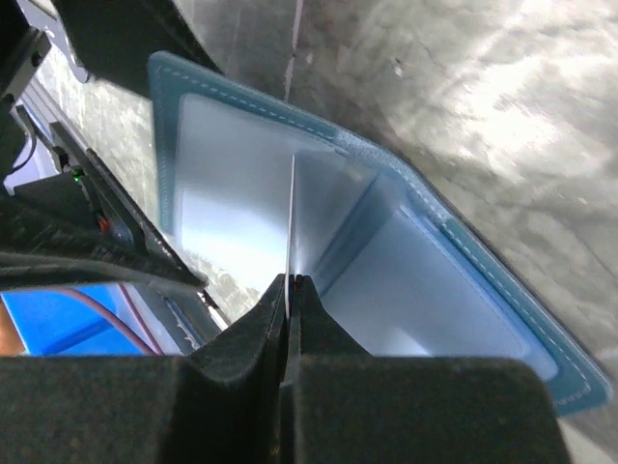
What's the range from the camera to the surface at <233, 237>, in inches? 6.8 in
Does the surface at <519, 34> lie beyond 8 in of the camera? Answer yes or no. no
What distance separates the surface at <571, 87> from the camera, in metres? 0.086 m
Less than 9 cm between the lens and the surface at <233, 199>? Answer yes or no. no
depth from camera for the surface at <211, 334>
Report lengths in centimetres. 32.4 cm
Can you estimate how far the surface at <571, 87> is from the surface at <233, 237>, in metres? 0.127 m
